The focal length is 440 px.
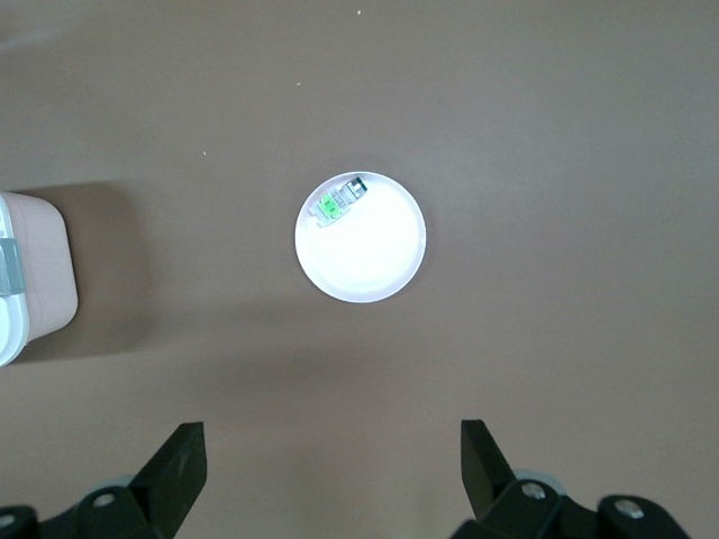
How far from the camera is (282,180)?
0.623m

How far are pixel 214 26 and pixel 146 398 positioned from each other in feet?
1.824

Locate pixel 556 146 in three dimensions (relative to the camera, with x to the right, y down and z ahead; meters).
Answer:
(0.272, -0.175, 0.605)

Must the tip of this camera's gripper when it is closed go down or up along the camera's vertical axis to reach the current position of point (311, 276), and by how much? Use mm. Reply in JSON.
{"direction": "up", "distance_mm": 52}

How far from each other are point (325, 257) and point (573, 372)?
1.313 feet

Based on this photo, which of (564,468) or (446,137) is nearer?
(446,137)

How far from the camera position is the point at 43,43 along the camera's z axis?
618mm

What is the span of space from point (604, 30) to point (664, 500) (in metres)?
0.687

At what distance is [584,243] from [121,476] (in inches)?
30.91

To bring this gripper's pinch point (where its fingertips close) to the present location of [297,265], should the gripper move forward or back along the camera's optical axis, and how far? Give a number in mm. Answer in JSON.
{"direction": "forward", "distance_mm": 470}

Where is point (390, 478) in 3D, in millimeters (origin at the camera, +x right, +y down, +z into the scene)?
(43, 317, 660)

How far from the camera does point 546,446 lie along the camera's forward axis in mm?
646

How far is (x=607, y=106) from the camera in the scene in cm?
59.8

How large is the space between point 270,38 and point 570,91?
424mm

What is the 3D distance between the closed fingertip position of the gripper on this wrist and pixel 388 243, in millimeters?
469

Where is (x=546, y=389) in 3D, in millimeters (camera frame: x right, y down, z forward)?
(272, 174, 638)

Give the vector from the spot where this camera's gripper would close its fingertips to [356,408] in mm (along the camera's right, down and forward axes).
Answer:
(3, 146, 487)

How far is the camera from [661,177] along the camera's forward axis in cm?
60.4

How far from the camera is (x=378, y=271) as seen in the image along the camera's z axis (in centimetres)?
62.5

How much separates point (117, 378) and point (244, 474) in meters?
0.244

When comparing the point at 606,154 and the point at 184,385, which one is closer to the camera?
the point at 606,154

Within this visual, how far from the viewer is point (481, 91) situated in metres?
0.602

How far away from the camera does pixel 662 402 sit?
634 millimetres

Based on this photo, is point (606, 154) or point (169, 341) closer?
point (606, 154)

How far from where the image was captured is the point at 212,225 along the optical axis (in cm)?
63.3
